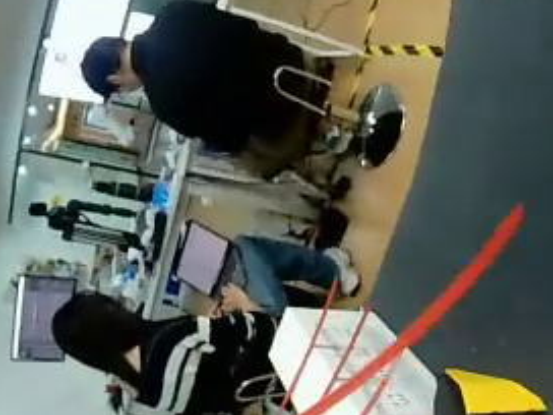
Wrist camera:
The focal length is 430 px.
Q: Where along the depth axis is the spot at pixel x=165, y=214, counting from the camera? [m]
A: roughly 1.848 m
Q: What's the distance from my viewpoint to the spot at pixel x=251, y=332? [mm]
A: roughly 1136 mm
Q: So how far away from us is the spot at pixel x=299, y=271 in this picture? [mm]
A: roughly 1663 mm
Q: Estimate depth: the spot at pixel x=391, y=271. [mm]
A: roughly 449 mm
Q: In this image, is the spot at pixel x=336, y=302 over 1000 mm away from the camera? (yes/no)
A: yes
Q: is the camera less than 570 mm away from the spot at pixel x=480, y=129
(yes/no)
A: yes
